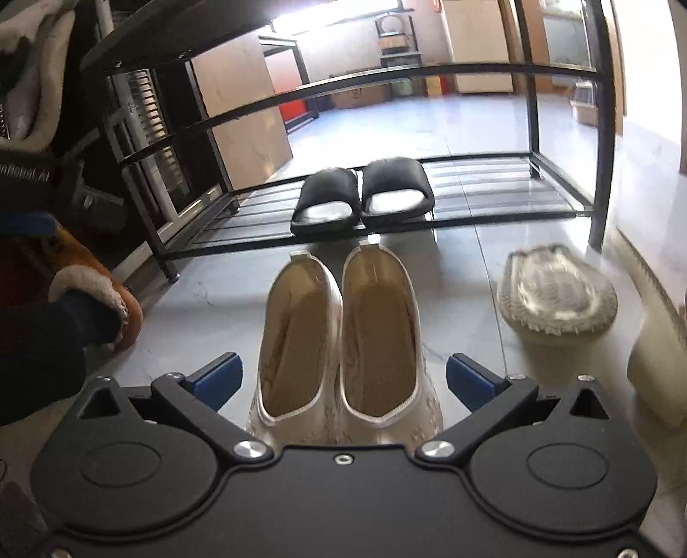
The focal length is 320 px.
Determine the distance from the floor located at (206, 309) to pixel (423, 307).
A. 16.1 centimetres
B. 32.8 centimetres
B. 32.8 centimetres
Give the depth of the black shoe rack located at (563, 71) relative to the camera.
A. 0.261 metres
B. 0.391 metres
A. 0.261 metres
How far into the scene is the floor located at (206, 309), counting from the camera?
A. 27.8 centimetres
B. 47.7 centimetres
B. 47.7 centimetres
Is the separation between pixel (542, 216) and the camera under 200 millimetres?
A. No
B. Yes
A. No
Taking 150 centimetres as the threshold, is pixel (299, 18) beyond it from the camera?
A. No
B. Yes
B. Yes
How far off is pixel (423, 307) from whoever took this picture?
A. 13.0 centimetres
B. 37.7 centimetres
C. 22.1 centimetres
B. 37.7 centimetres
